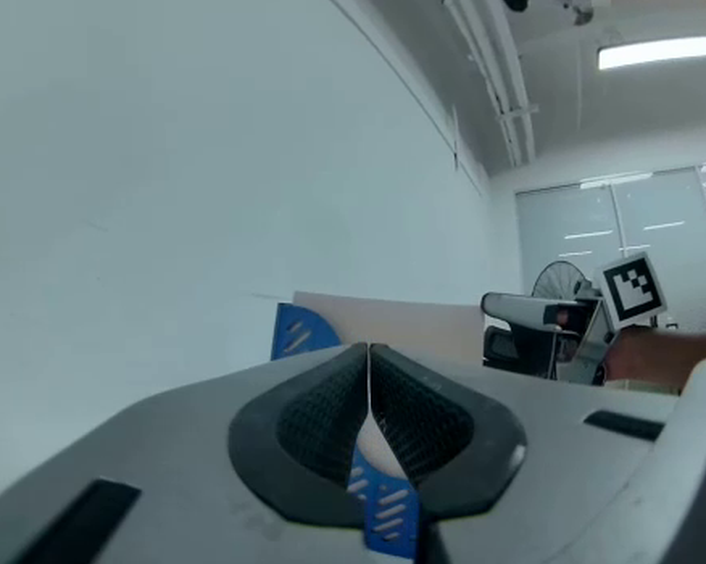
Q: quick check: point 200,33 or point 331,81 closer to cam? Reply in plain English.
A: Point 200,33 is nearer.
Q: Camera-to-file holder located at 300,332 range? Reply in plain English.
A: About 29.7 cm.
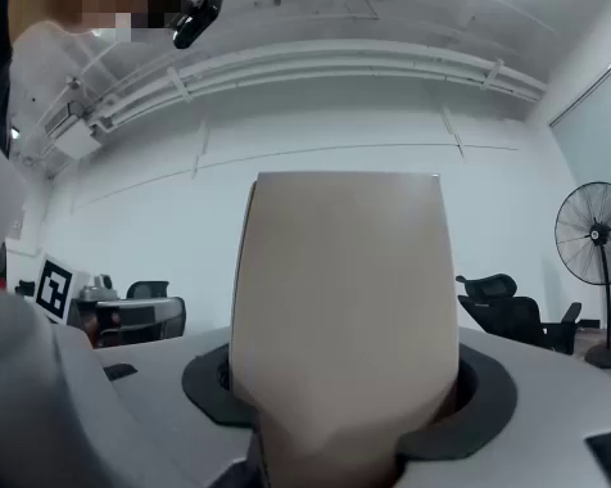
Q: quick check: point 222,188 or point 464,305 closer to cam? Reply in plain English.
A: Point 464,305 is nearer.
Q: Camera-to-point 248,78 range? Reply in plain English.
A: About 129.1 cm.
